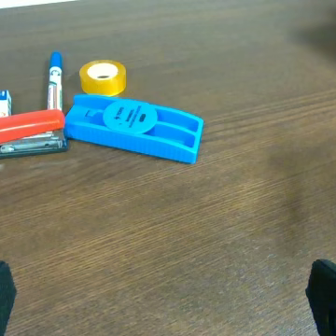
<question>Give the along-axis distance from the fingertip plane to the blue flat box near (134, 128).</question>
<answer>The blue flat box near (134, 128) is 20.7 cm ahead.</answer>
<question>which way in the cam pic up or down so the jaws face the marker near (55, 79)</question>
<answer>Shift up.</answer>
<question>Robot, is the red stapler near (5, 133) under 10 cm from your finger tips?</question>
<answer>No.</answer>
<question>Euclidean distance, fingertips → the yellow tape roll near (103, 77)?</question>
<answer>Around 30.6 cm, I'd say.</answer>
<question>Does the end effector need a leftward or rightward shift to align with the marker near (55, 79)?</question>
<answer>Left for the marker near (55, 79).</answer>
